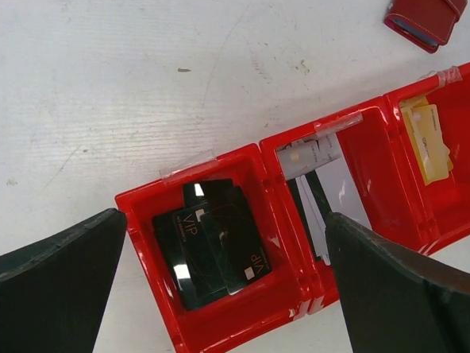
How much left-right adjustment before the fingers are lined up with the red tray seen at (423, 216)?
0.174 m right.
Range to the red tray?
0.308 m.
